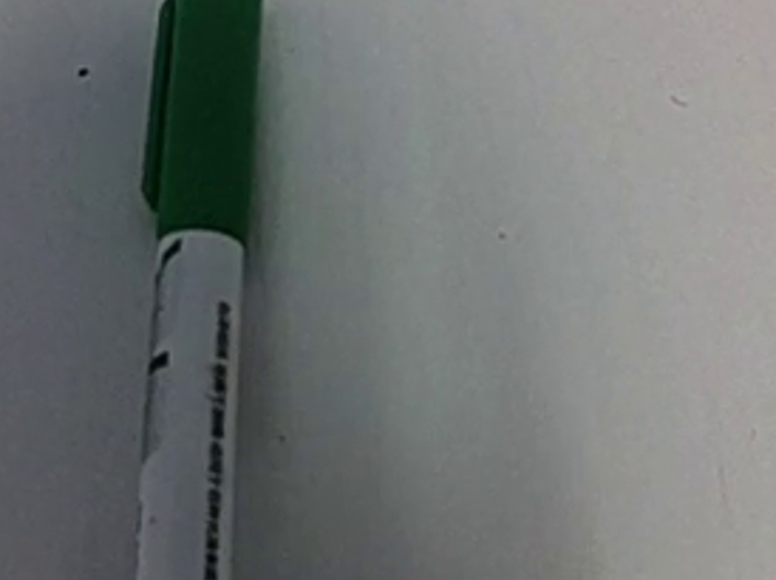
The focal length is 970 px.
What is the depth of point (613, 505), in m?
0.11
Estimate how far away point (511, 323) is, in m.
0.12
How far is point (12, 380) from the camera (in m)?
0.12
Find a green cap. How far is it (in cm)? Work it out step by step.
Location: (208, 49)
Opposite edges: (153, 89), (255, 95)
Size in the image = √((255 - 153)² + (95 - 89)²) = 102 px
Actual size ≈ 1.3 cm
Distance = focal length × actual size / size in the image = 970 × 1.3 / 102 = 12.4 cm
